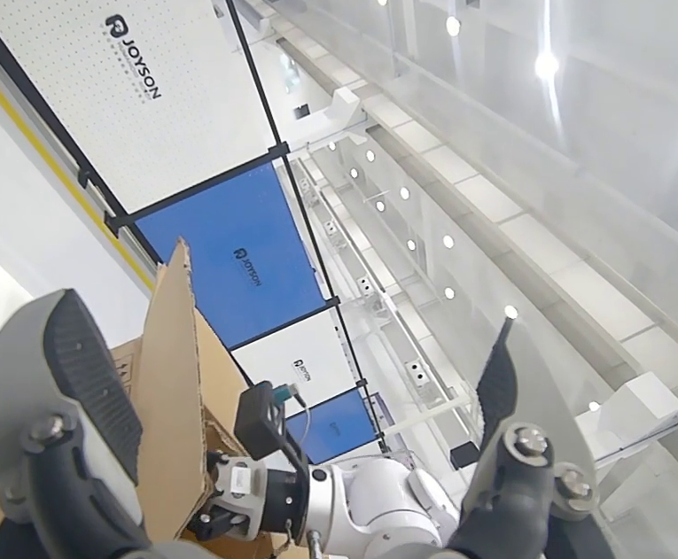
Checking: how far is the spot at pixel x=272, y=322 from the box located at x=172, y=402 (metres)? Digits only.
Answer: 3.32
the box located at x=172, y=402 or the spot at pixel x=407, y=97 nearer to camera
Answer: box located at x=172, y=402
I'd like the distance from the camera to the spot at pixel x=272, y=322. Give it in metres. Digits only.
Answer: 3.52
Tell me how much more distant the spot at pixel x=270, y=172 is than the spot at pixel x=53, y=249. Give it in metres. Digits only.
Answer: 0.90
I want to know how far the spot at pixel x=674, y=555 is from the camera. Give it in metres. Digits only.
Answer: 7.38
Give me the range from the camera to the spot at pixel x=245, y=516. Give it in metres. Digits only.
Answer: 0.36
